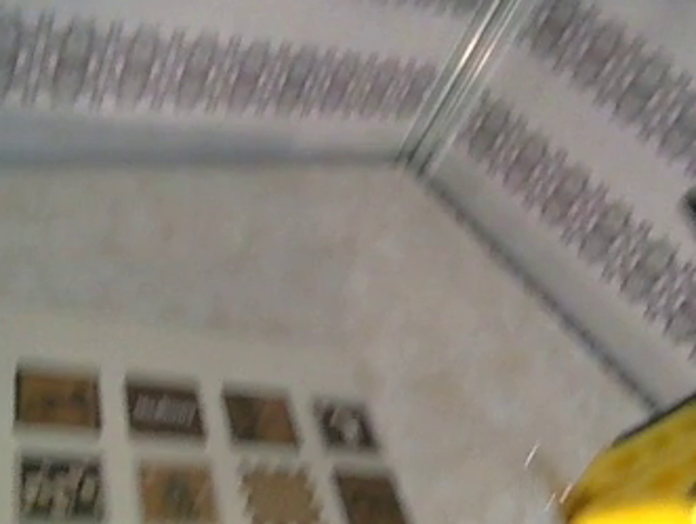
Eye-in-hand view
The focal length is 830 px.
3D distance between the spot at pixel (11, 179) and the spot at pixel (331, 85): 35.7 cm
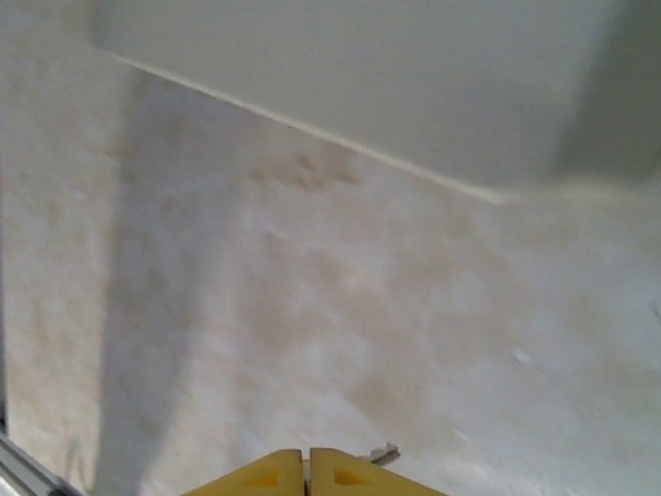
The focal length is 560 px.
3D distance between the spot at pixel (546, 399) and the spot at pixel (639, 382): 3.2 cm
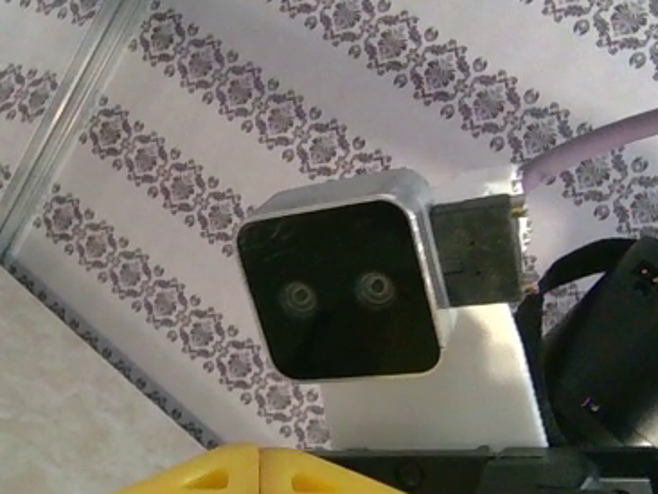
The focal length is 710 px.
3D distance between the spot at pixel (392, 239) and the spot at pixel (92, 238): 79.4 cm
